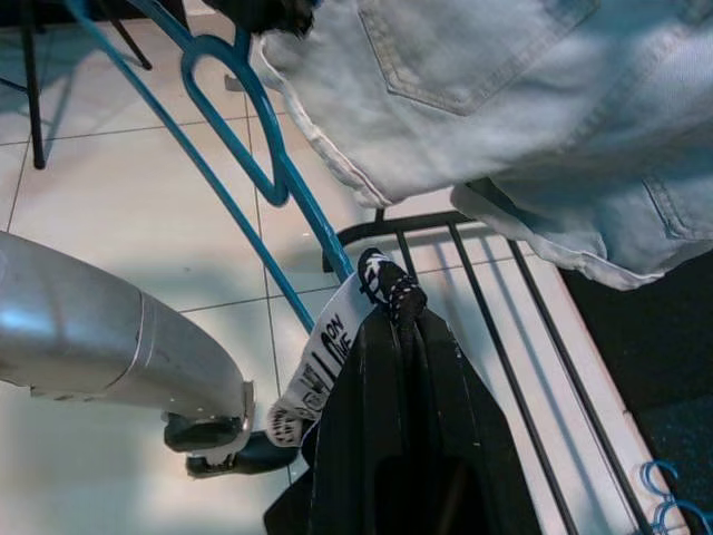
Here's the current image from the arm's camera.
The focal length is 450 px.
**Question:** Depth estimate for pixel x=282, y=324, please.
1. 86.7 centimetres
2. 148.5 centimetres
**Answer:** 1

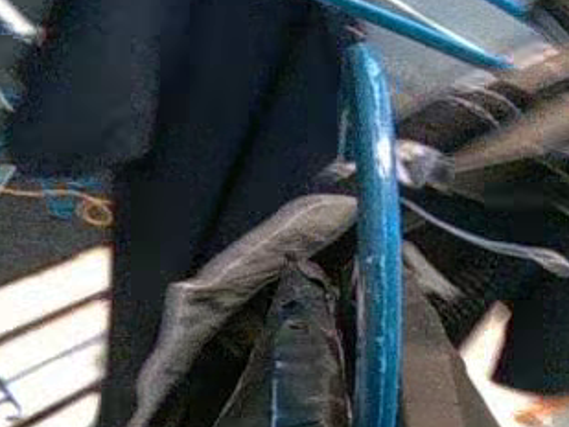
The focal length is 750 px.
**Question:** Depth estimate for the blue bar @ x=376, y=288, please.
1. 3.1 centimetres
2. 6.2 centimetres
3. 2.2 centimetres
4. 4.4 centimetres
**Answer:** 2

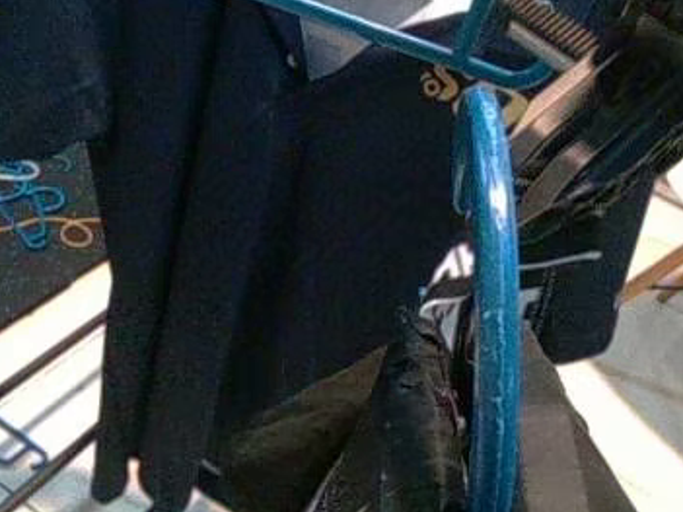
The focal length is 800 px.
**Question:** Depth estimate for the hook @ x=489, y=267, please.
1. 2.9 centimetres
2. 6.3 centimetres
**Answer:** 2

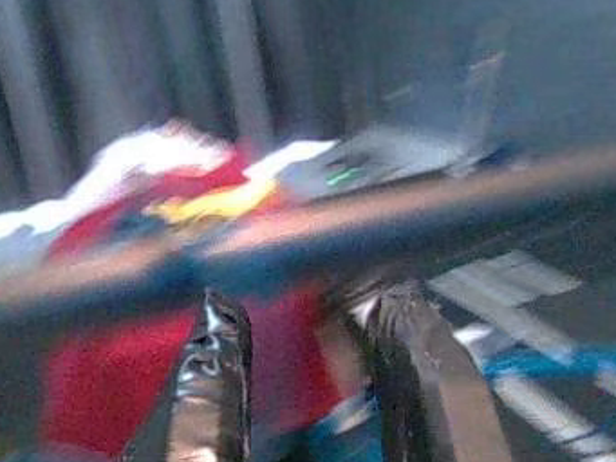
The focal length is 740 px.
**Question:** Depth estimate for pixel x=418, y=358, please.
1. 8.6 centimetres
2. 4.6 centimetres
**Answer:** 1

